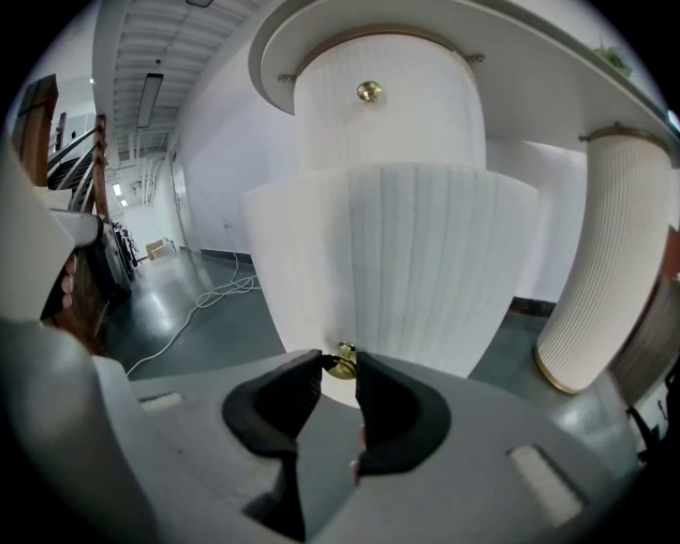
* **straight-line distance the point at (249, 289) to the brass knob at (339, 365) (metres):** 1.037
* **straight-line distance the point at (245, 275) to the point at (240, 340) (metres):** 0.721
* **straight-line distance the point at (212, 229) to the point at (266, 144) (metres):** 1.303
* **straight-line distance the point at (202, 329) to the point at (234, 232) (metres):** 1.026
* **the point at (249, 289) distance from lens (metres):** 0.960
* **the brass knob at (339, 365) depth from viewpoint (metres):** 0.103
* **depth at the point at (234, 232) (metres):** 1.362
